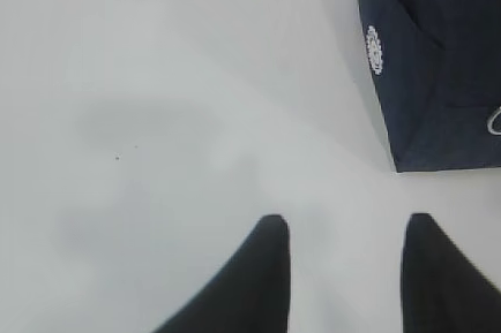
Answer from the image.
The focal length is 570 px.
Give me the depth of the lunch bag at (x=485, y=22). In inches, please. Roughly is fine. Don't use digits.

twelve inches

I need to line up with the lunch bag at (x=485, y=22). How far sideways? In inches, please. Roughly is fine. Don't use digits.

three inches right

